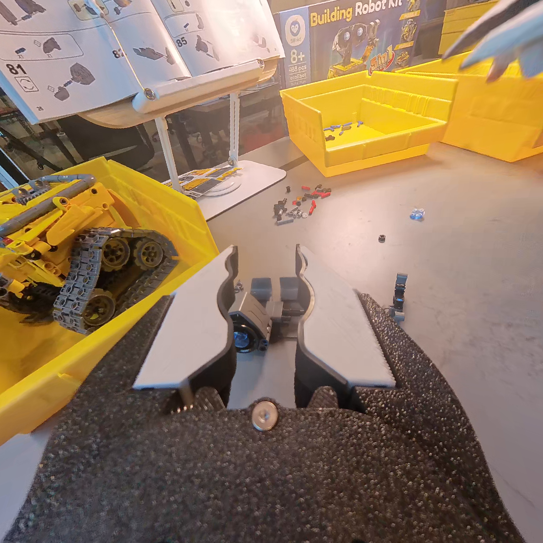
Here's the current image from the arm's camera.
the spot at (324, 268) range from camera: 11.1 centimeters
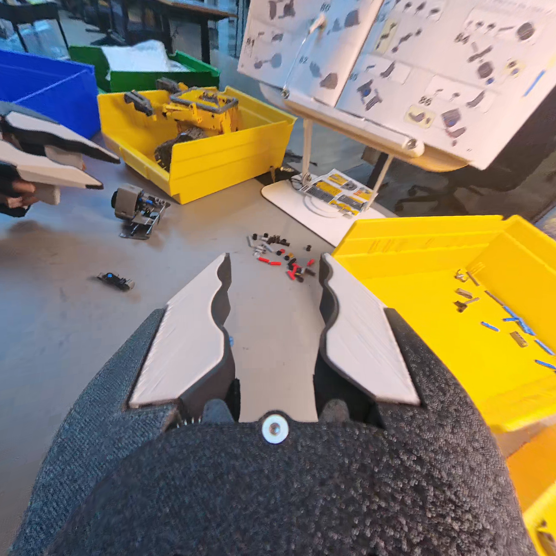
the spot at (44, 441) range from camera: 18.4 centimeters
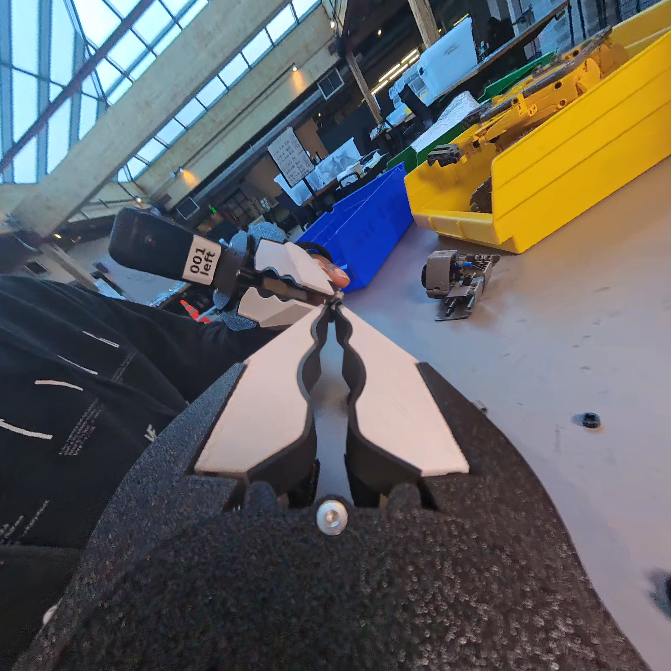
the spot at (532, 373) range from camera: 19.1 centimeters
